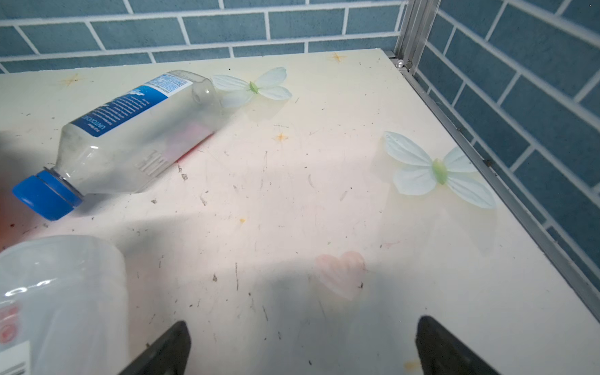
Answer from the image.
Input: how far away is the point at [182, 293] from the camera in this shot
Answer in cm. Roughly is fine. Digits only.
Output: 15
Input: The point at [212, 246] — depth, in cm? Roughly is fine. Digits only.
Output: 17
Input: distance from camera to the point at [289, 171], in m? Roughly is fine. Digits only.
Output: 0.22
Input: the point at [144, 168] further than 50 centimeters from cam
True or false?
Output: False.
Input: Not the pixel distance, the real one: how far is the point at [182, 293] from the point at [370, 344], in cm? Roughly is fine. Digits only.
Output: 12
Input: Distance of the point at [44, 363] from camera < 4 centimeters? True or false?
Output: False.
